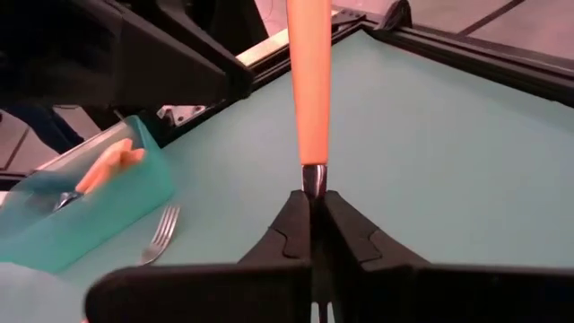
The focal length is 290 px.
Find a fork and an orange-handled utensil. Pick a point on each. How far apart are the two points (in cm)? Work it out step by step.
Fork: at (154, 249), depth ≈ 29.9 cm
Orange-handled utensil: at (314, 103), depth ≈ 10.6 cm
Difference across the image ≈ 18.6 cm
Depth difference = 29.9 − 10.6 = 19.3 cm
Straight-line distance = √(difference across the image² + depth difference²) = √(18.6² + 19.3²) = 26.8 cm
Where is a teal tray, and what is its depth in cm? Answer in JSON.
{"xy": [48, 237], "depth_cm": 30.6}
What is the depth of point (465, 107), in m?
0.289
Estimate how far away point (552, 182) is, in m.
0.209
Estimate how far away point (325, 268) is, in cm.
9.1
